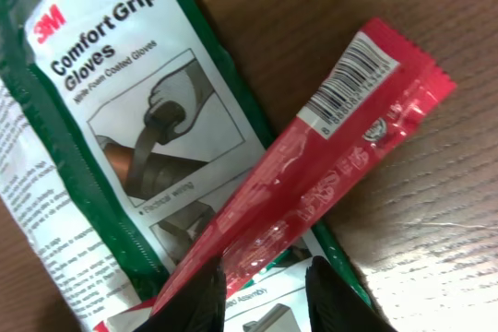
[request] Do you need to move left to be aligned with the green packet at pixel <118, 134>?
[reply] yes
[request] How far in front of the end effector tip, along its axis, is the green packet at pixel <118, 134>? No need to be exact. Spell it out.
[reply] four centimetres
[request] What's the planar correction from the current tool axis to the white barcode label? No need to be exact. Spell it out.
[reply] right: three centimetres, then up: six centimetres
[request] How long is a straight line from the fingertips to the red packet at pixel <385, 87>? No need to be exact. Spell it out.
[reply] seven centimetres
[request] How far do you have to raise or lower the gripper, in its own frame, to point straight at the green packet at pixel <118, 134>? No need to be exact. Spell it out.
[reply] up: three centimetres
